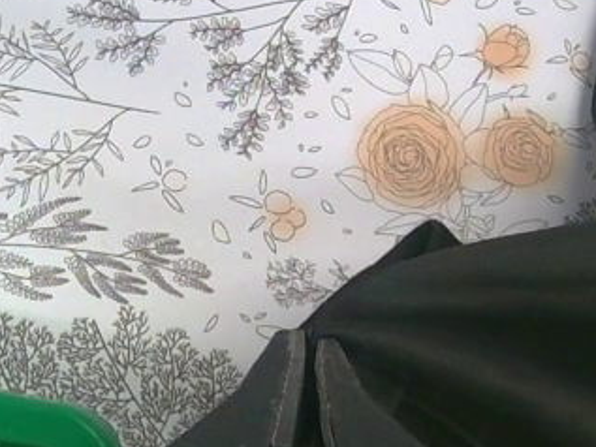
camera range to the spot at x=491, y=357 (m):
0.253
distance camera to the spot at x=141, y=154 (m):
0.260
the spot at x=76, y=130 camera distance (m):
0.259
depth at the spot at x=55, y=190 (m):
0.255
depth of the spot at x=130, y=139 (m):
0.260
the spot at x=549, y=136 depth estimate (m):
0.273
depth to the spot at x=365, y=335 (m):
0.251
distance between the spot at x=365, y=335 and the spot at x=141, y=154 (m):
0.100
